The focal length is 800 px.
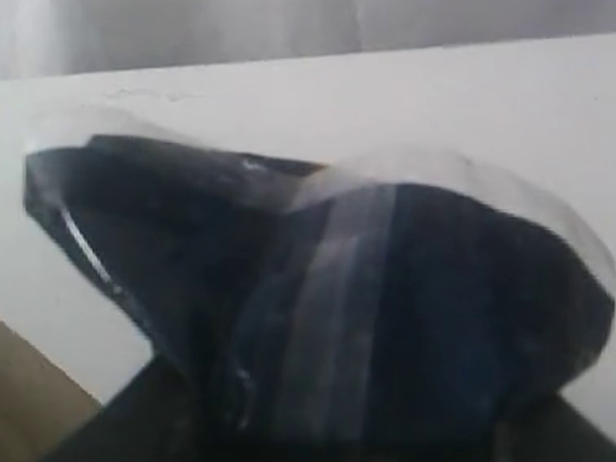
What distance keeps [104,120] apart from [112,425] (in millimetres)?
582

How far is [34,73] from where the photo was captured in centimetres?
76.8

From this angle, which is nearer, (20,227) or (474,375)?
(474,375)

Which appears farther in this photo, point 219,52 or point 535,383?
point 219,52

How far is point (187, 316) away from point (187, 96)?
0.556 m

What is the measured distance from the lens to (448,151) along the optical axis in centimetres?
56.7

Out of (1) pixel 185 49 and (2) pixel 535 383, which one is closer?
(2) pixel 535 383

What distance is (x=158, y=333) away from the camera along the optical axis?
0.103 meters

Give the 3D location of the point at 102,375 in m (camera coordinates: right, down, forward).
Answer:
(-0.123, 0.086, 0.500)

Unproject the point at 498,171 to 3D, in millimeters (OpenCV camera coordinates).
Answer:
(132, -41, 549)

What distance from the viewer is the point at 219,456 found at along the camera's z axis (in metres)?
0.109

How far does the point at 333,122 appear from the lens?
1.974ft

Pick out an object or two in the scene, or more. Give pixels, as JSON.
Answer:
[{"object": "packet", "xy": [339, 282]}]

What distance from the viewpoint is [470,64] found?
2.027 ft

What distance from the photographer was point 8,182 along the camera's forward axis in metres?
0.610

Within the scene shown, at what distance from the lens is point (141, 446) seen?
0.081 metres

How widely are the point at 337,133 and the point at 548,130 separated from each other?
153mm

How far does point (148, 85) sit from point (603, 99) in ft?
1.183
